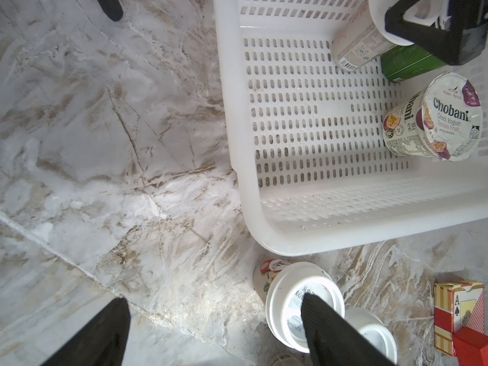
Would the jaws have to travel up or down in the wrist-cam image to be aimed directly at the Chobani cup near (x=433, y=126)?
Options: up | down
up
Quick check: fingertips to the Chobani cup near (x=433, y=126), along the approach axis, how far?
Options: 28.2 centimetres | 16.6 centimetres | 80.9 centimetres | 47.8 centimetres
16.6 centimetres
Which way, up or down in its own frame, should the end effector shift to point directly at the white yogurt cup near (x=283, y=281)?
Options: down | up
down
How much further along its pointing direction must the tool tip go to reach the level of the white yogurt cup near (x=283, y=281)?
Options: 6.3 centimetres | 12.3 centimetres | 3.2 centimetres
6.3 centimetres
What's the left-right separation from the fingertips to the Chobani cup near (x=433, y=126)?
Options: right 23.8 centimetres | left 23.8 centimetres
right 23.8 centimetres
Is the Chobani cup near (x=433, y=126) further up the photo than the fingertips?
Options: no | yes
yes
